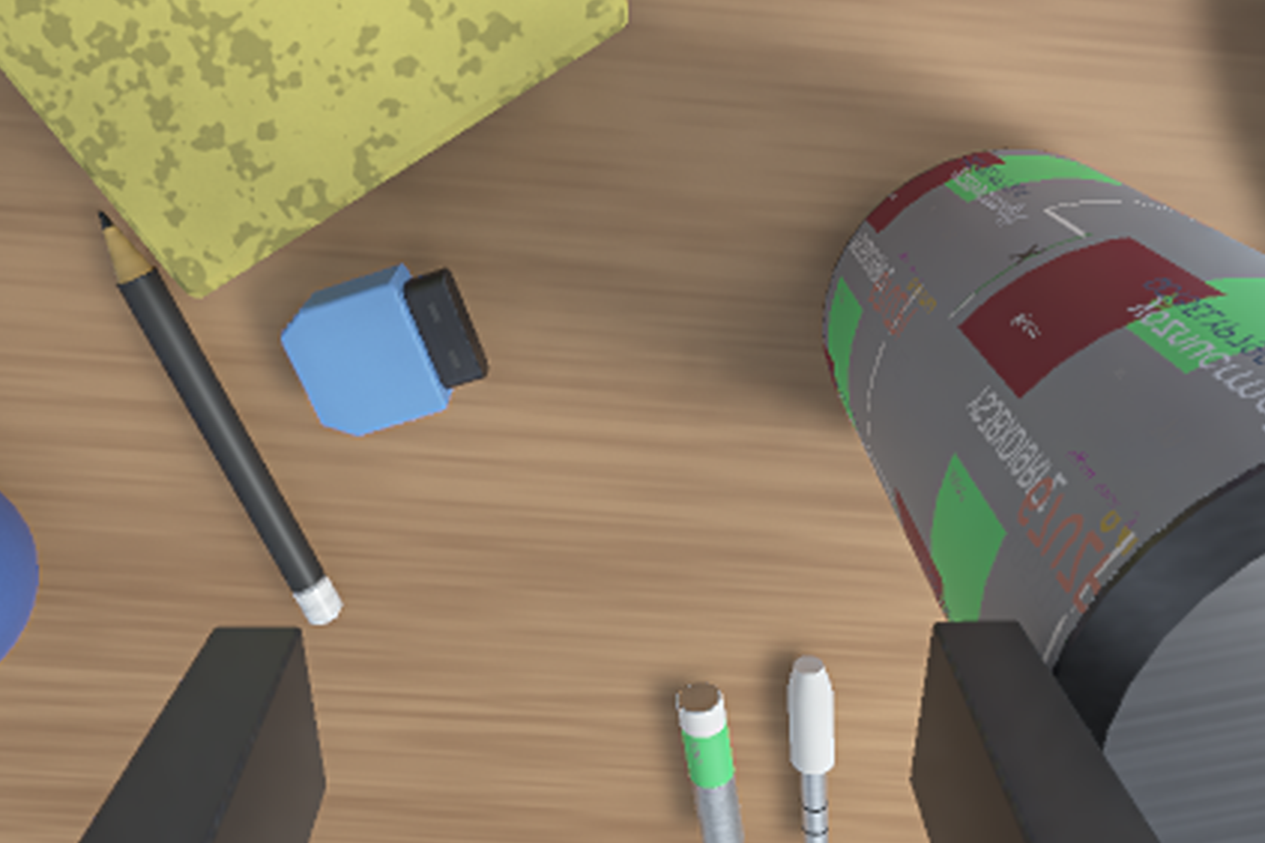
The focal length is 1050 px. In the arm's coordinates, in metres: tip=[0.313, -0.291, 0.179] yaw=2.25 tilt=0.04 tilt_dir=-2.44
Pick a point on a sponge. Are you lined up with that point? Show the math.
Sponge: at (291, 16)
Spot straight below the gripper: (617, 321)
Error right in the picture: about -0.048 m
Error up in the picture: about 0.061 m
Picture right, in the arm's axes = (cos(yaw), sin(yaw)) = (cos(2.25), sin(2.25)) = (-0.628, 0.778)
Picture up, in the arm's axes = (-sin(yaw), cos(yaw)) = (-0.778, -0.628)
Move = error right * picture right + error up * picture up = -0.048 * (-0.628, 0.778) + 0.061 * (-0.778, -0.628) = (-0.017, -0.076) m
New position = tip + move = (0.313, -0.291) + (-0.017, -0.076) = (0.296, -0.367) m
Length of the move = sqrt((-0.017)^2 + (-0.076)^2) = 0.078 m
Lined up (within 0.02 m)? 0.078 >= 0.02, so no
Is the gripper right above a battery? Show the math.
Battery: at (710, 769)
Spot straight below the gripper: (617, 321)
Error right in the picture: about 0.020 m
Error up in the picture: about -0.106 m
Picture right, in the arm's axes = (cos(yaw), sin(yaw)) = (cos(2.25), sin(2.25)) = (-0.628, 0.778)
Picture up, in the arm's axes = (-sin(yaw), cos(yaw)) = (-0.778, -0.628)
Move = error right * picture right + error up * picture up = 0.020 * (-0.628, 0.778) + (-0.106) * (-0.778, -0.628) = (0.070, 0.082) m
New position = tip + move = (0.313, -0.291) + (0.070, 0.082) = (0.383, -0.209) m
Length of the move = sqrt(0.070^2 + 0.082^2) = 0.108 m
Lined up (within 0.02 m)? 0.108 >= 0.02, so no
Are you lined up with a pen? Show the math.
Pen: at (219, 425)
Spot straight below the gripper: (617, 321)
Error right in the picture: about -0.080 m
Error up in the picture: about -0.018 m
Picture right, in the arm's axes = (cos(yaw), sin(yaw)) = (cos(2.25), sin(2.25)) = (-0.628, 0.778)
Picture up, in the arm's axes = (-sin(yaw), cos(yaw)) = (-0.778, -0.628)
Move = error right * picture right + error up * picture up = -0.080 * (-0.628, 0.778) + (-0.018) * (-0.778, -0.628) = (0.064, -0.051) m
New position = tip + move = (0.313, -0.291) + (0.064, -0.051) = (0.377, -0.342) m
Length of the move = sqrt(0.064^2 + (-0.051)^2) = 0.082 m
Lined up (within 0.02 m)? 0.082 >= 0.02, so no
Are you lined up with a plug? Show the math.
Plug: at (384, 348)
Spot straight below the gripper: (617, 321)
Error right in the picture: about -0.045 m
Error up in the picture: about 0.000 m
Picture right, in the arm's axes = (cos(yaw), sin(yaw)) = (cos(2.25), sin(2.25)) = (-0.628, 0.778)
Picture up, in the arm's axes = (-sin(yaw), cos(yaw)) = (-0.778, -0.628)
Move = error right * picture right + error up * picture up = -0.045 * (-0.628, 0.778) + 0.000 * (-0.778, -0.628) = (0.028, -0.035) m
New position = tip + move = (0.313, -0.291) + (0.028, -0.035) = (0.341, -0.326) m
Length of the move = sqrt(0.028^2 + (-0.035)^2) = 0.045 m
Lined up (within 0.02 m)? 0.045 >= 0.02, so no
